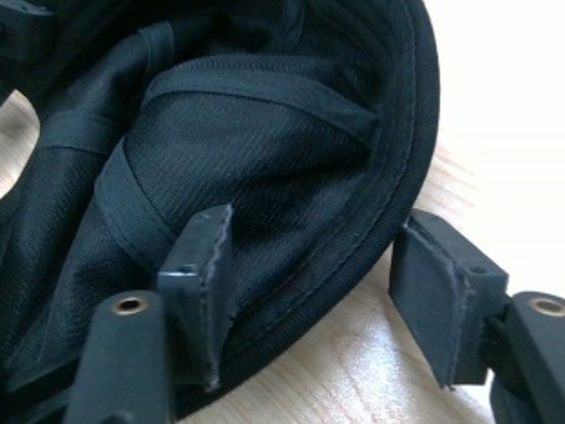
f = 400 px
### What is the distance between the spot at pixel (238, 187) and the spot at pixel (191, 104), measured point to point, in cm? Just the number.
3.4

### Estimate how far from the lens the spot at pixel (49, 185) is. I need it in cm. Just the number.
12.7

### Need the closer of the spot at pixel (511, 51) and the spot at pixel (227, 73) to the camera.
spot at pixel (227, 73)

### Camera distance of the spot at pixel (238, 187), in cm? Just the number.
9.8

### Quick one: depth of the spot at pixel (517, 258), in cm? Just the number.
11.5

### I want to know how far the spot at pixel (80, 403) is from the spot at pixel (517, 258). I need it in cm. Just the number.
11.5

